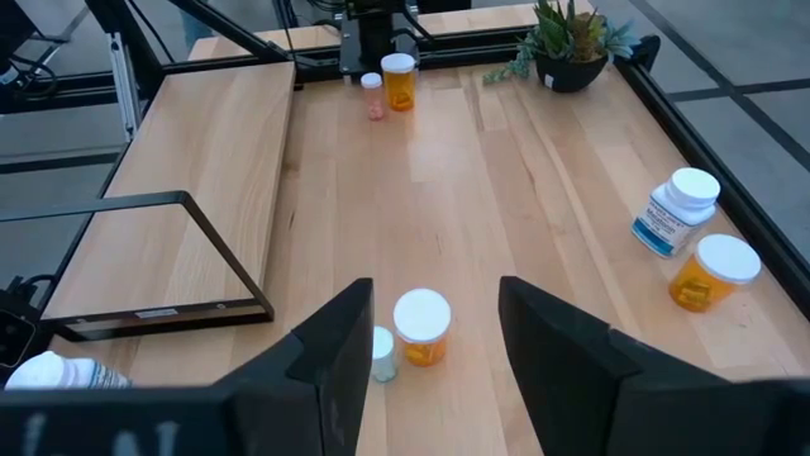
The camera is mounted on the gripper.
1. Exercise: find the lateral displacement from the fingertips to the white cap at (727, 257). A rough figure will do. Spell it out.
Twenty-six centimetres to the right
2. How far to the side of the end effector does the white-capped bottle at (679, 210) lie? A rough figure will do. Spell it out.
Twenty-four centimetres to the right
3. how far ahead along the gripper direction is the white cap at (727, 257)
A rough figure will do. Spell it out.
Twenty-one centimetres
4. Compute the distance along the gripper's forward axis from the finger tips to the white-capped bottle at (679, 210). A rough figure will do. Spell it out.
Twenty-six centimetres
